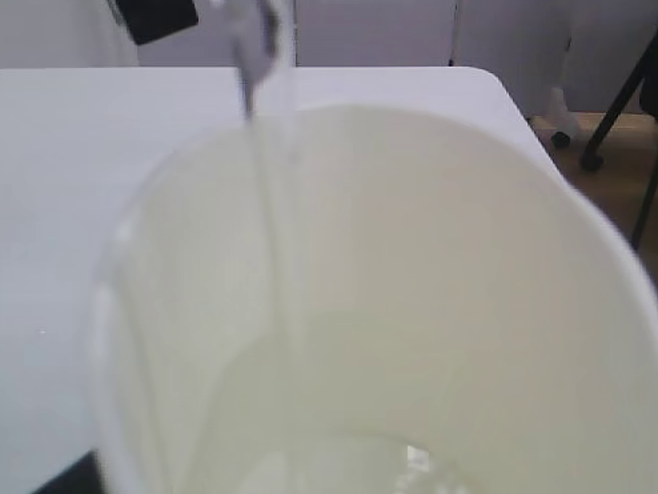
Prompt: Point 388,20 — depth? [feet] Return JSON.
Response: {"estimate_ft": 5.9}

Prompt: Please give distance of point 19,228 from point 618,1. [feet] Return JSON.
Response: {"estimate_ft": 6.9}

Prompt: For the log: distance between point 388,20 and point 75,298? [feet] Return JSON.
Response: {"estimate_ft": 5.4}

